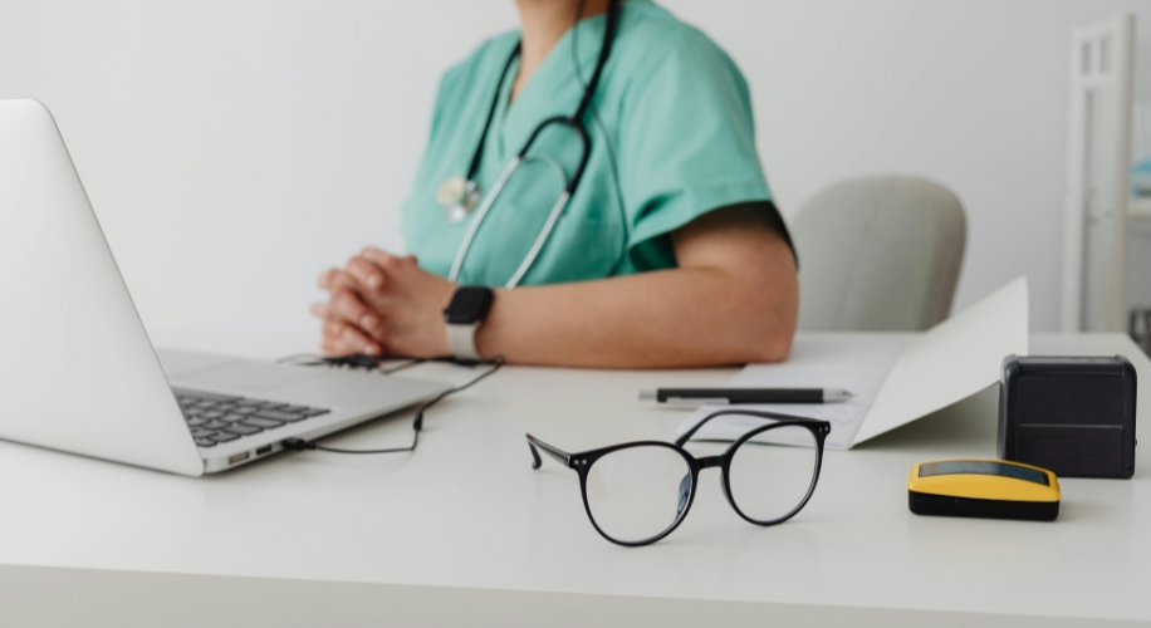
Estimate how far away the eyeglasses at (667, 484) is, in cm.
38.6
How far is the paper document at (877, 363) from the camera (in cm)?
56.6
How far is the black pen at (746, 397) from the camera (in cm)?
58.2
